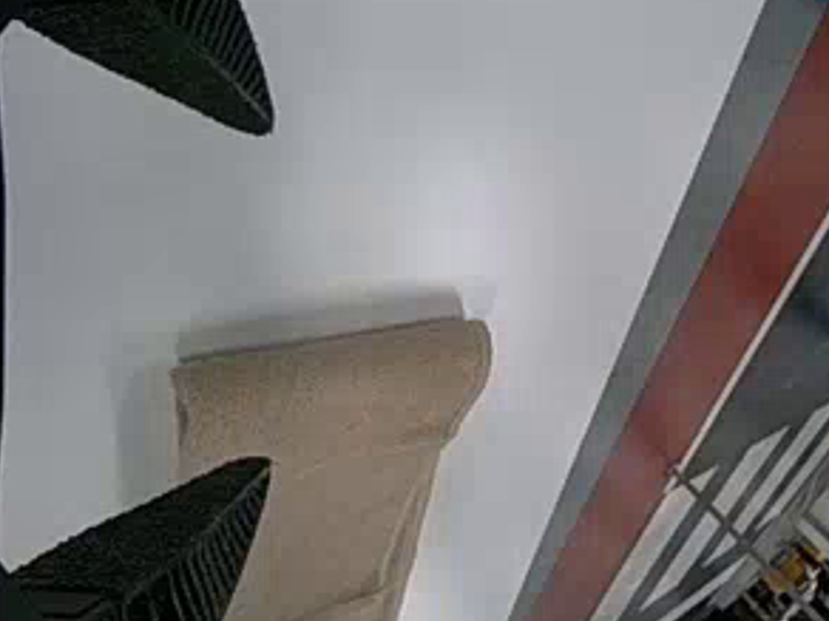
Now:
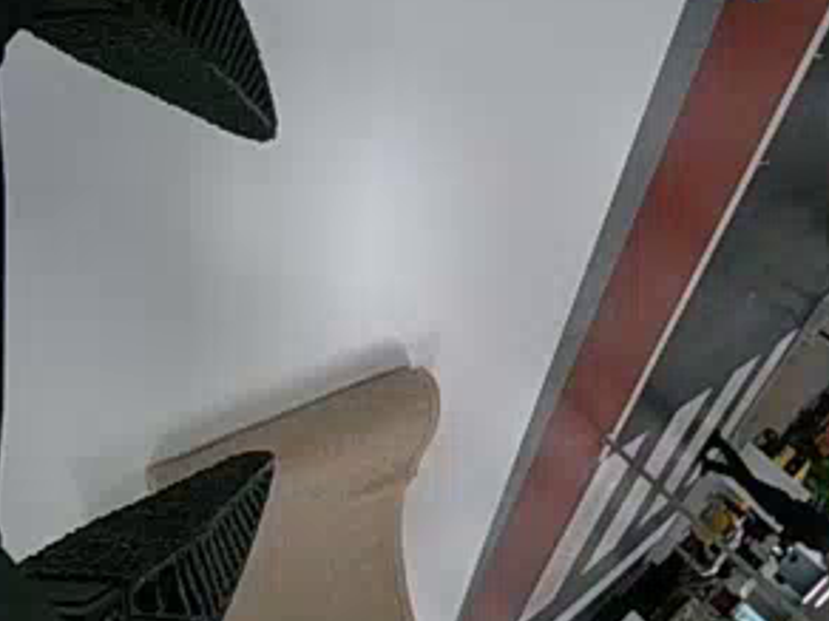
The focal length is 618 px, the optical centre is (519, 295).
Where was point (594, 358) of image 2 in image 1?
[664, 383]
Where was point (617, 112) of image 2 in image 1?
[691, 86]
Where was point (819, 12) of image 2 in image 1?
out of view
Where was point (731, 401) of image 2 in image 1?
[809, 442]
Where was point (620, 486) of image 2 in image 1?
[686, 520]
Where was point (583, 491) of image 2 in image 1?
[645, 523]
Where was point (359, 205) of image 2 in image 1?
[410, 157]
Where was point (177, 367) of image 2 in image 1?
[219, 308]
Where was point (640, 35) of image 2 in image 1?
[718, 1]
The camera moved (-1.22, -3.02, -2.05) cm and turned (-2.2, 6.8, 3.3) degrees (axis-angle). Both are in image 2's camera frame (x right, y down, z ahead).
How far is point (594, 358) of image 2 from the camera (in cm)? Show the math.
In image 1: (664, 383)
Lens distortion: small
Corrected for the turn = (664, 383) rotated by (2.2, -6.8, -3.3) degrees = (592, 351)
Shift in y = 351 - 358 = -7 px, too small to triangulate
Depth ~ 287.9 cm
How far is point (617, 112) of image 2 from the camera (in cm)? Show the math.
In image 1: (691, 86)
Lens distortion: small
Corrected for the turn = (691, 86) rotated by (2.2, -6.8, -3.3) degrees = (603, 57)
Shift in y = 57 - 112 = -55 px
Pixels from centre = 57 - 295 = -238 px
Depth = (focal length * move down - pixels from centre * move ahead) / shift = (618 * (-3.02) - (-238) * (-2.05)) / (-55) = (-1866.36 - 487.9) / (-55) = -2354.26 / (-55) = 42.8 cm
